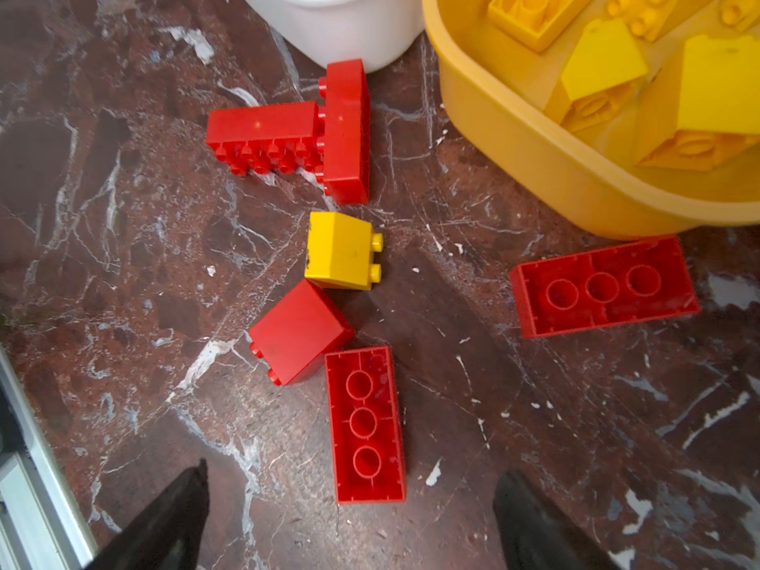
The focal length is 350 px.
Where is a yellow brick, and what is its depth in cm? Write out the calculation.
Position in the image: (344, 242)
Edge pixels: (341, 287), (348, 216)
Apparent size = sqrt((348 - 341)^2 + (287 - 216)^2) = 71 px
Real size ≈ 3.4 cm
Depth = focal length * real size / apparent size = 350 * 3.4 / 71 = 16.8 cm
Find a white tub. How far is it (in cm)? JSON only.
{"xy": [344, 16], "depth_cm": 16.5}
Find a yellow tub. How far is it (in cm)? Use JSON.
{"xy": [657, 210], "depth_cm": 11.3}
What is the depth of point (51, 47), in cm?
28.3
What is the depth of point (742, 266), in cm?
16.0
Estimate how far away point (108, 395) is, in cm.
22.0
